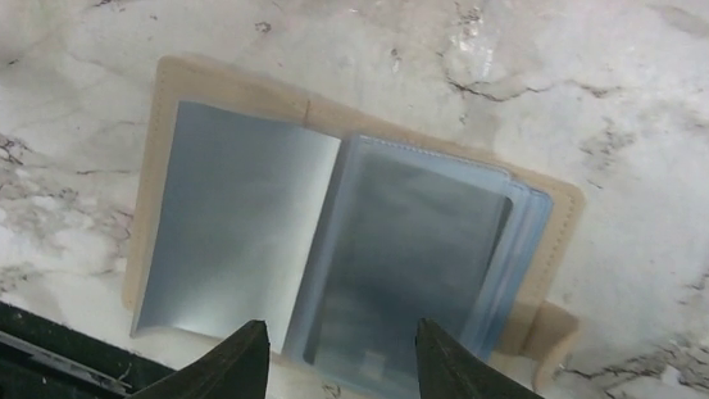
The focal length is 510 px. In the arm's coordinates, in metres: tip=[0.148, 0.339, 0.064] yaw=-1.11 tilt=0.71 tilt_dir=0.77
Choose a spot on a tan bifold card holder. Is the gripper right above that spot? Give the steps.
Tan bifold card holder: pixel (290, 181)
Going straight down, the gripper lands at: (370, 300)
Error right in the picture ≈ -0.030 m
Error up in the picture ≈ 0.043 m
Picture right, in the arm's axes = (cos(yaw), sin(yaw)) = (cos(-1.11), sin(-1.11)) = (0.445, -0.896)
Picture up, in the arm's axes = (-sin(yaw), cos(yaw)) = (0.896, 0.445)
Move = error right · picture right + error up · picture up = -0.030 · (0.445, -0.896) + 0.043 · (0.896, 0.445) = (0.025, 0.046) m
Target = tip + move = (0.148, 0.339) + (0.025, 0.046) = (0.173, 0.385) m
Distance to move = √(0.025² + 0.046²) = 0.052 m
Lined up (within 0.02 m)? 0.052 ≥ 0.02, so no
